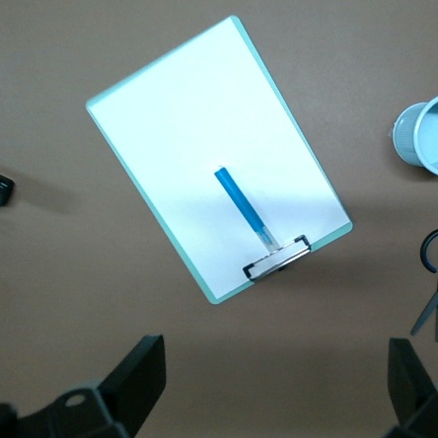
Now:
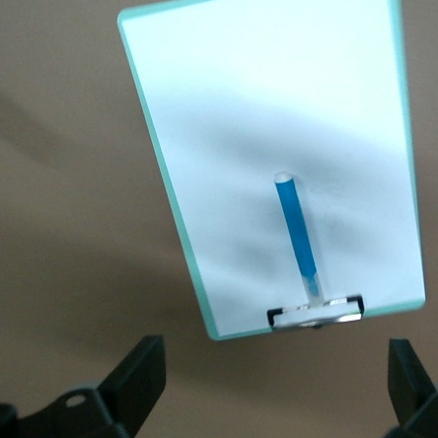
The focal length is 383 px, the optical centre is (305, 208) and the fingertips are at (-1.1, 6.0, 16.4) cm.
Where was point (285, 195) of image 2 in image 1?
[223, 179]
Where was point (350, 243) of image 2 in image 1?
[280, 200]
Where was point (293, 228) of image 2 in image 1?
[237, 200]
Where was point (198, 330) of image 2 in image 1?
[201, 300]
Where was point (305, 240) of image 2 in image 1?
[248, 206]
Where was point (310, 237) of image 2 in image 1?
[251, 203]
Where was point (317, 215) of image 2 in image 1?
[250, 187]
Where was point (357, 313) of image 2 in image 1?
[306, 248]
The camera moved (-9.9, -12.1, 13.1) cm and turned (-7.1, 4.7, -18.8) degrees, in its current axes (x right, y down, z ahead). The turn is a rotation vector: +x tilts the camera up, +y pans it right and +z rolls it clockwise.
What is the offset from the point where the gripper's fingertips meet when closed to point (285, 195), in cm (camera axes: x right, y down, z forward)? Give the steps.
In image 1: (223, 179)
Lens distortion: small
With the camera's turn undone = (223, 179) rotated by (7.1, -4.7, 18.8) degrees = (210, 99)
Parallax in y = 99 - 195 = -96 px
Pixels from centre = 99 - 208 = -109 px
Depth = (focal length * move down - pixels from centre * move ahead) / parallax = (383 * (-12.1) - (-109) * 13.1) / (-96) = (-4634.3 - (-1427.9)) / (-96) = -3206.4 / (-96) = 33.4 cm
Right of the camera = (x - centre x) * depth / focal length = (285 - 305) * 33.4 / 383 = -1.7 cm
Down from the camera = (y - centre y) * depth / focal length = (195 - 208) * 33.4 / 383 = -1.1 cm
From the fingertips = (right, down, depth) - fingertips = (-1.7, -1.1, 33.4) - (-1.1, 6.0, 16.4) = (-0.6, -7.1, 17.0) cm
Between the fingers? no
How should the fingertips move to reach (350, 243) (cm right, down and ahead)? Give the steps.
In image 1: (280, 200)
Lens distortion: small
With the camera's turn undone = (280, 200) rotated by (7.1, -4.7, 18.8) degrees = (260, 140)
Parallax in y = 140 - 243 = -103 px
Pixels from centre = 140 - 208 = -68 px
Depth = (focal length * move down - pixels from centre * move ahead) / parallax = (383 * (-12.1) - (-68) * 13.1) / (-103) = (-4634.3 - (-890.8)) / (-103) = -3743.5 / (-103) = 36.3 cm
Right of the camera = (x - centre x) * depth / focal length = (350 - 305) * 36.3 / 383 = 4.3 cm
Down from the camera = (y - centre y) * depth / focal length = (243 - 208) * 36.3 / 383 = 3.3 cm
From the fingertips = (right, down, depth) - fingertips = (4.3, 3.3, 36.3) - (-1.1, 6.0, 16.4) = (5.4, -2.7, 19.9) cm
Between the fingers? no
